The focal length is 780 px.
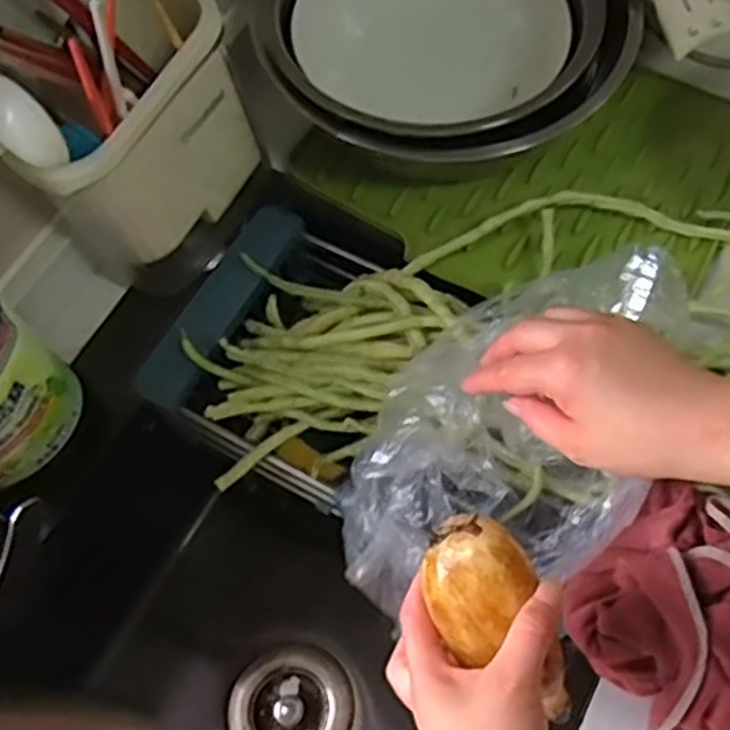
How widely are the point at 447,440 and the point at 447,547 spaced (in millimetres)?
111

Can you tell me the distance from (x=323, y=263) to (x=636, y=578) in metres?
0.374

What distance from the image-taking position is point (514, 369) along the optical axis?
1.390ft

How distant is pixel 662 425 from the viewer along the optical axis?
37.6 centimetres

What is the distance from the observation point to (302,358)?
1.953 feet

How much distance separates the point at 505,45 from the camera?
0.672 m

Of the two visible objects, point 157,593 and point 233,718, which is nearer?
point 233,718

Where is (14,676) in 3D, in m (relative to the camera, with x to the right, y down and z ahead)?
(-0.332, 0.297, 0.763)

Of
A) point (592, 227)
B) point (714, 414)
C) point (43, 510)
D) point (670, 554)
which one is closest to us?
point (714, 414)

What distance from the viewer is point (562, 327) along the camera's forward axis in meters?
0.416

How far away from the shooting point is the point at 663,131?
69.1cm

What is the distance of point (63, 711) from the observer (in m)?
0.280

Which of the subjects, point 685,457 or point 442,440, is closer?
point 685,457

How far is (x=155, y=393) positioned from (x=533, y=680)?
1.228 ft

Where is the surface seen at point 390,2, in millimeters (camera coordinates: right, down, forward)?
(23, -305, 677)

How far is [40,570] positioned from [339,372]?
47.6cm

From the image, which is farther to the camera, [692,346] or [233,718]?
[233,718]

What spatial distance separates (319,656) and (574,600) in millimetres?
308

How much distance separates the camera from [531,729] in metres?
0.342

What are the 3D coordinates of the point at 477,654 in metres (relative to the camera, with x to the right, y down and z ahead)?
(0.058, 0.148, 0.391)

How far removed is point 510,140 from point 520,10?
15.8cm

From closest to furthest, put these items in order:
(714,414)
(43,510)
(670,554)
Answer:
(714,414), (670,554), (43,510)

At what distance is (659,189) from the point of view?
0.652 m
